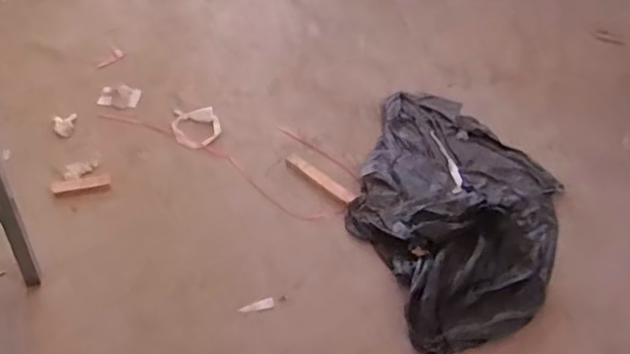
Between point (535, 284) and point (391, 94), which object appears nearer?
point (535, 284)

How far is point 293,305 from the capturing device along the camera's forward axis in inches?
49.88

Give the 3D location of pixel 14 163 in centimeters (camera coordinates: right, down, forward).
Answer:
(-73.8, -3.2, 142.1)

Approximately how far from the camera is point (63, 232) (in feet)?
4.246

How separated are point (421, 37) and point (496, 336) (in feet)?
3.718

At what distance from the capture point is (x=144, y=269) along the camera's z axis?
4.185 ft

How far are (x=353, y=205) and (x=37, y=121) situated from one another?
866 mm

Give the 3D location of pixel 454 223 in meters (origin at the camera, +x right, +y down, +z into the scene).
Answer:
(0.304, 0.103, 1.350)

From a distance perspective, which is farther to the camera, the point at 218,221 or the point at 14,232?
the point at 218,221

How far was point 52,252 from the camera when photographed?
1.252m

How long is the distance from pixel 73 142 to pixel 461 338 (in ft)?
3.447

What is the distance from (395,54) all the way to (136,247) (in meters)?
1.088

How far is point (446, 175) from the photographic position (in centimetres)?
154.7

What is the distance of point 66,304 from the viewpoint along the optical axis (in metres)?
1.191

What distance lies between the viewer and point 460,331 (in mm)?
1234

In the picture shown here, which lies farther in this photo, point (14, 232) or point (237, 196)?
point (237, 196)

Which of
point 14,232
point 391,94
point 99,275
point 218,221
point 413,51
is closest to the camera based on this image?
point 14,232

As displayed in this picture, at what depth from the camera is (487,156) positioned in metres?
1.631

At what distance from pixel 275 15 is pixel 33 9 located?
81.2 centimetres

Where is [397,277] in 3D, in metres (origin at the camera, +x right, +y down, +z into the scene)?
(0.175, 0.216, 1.304)

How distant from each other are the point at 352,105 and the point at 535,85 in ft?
2.229

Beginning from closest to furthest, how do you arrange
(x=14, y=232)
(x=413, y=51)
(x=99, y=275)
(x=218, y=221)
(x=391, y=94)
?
(x=14, y=232) < (x=99, y=275) < (x=218, y=221) < (x=391, y=94) < (x=413, y=51)

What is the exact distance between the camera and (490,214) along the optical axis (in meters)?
1.362
